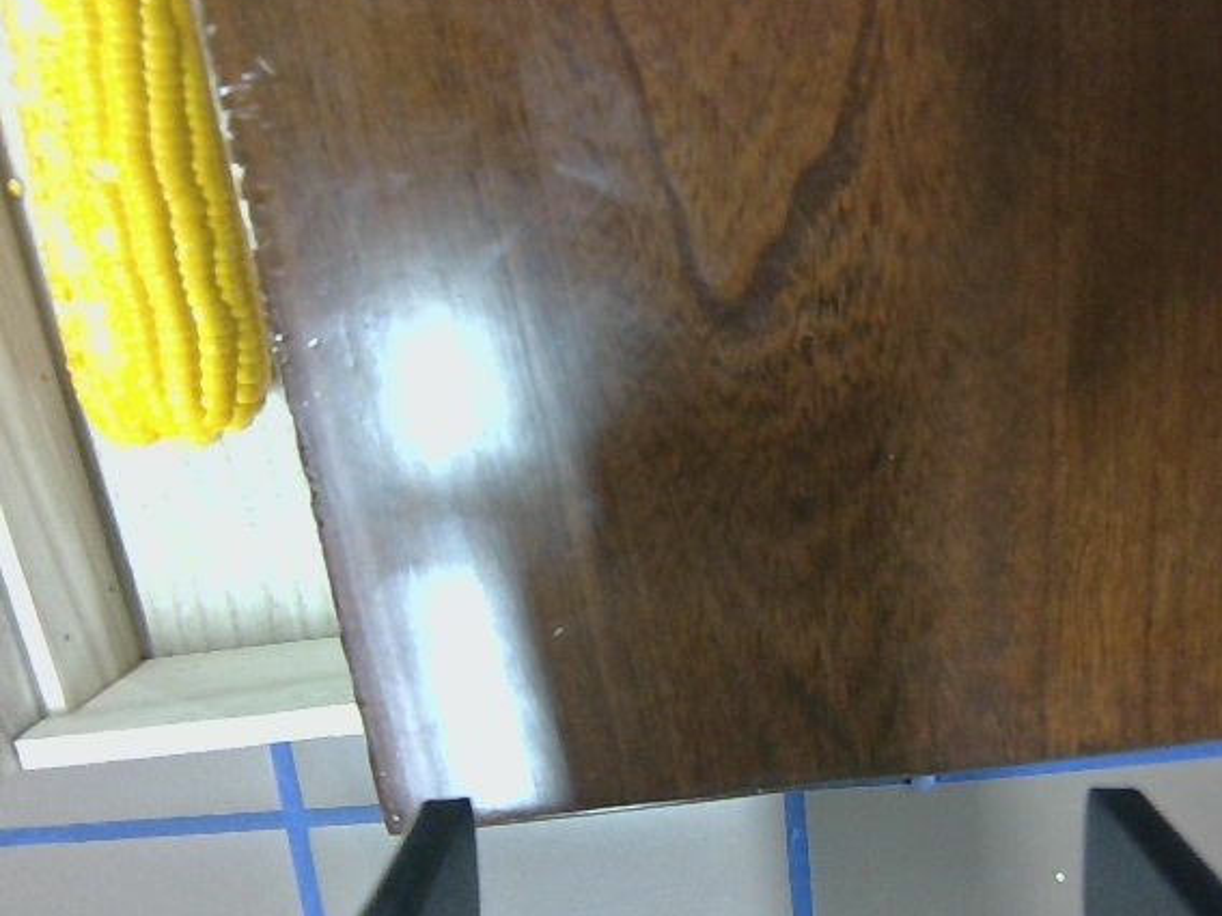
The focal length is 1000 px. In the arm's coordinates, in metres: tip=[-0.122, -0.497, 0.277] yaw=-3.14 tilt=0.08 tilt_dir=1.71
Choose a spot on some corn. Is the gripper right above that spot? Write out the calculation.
Corn: at (141, 242)
Going straight down, the gripper lands at: (747, 642)
Error right in the picture ≈ -0.151 m
Error up in the picture ≈ 0.095 m
Picture right, in the arm's axes = (cos(yaw), sin(yaw)) = (cos(-3.14), sin(-3.14)) = (-1.000, -0.002)
Picture up, in the arm's axes = (-sin(yaw), cos(yaw)) = (0.002, -1.000)
Move = error right * picture right + error up * picture up = -0.151 * (-1.000, -0.002) + 0.095 * (0.002, -1.000) = (0.151, -0.095) m
Target = tip + move = (-0.122, -0.497) + (0.151, -0.095) = (0.029, -0.592) m
Length of the move = sqrt(0.151^2 + (-0.095)^2) = 0.178 m
Lined up (within 0.02 m)? 0.178 >= 0.02, so no
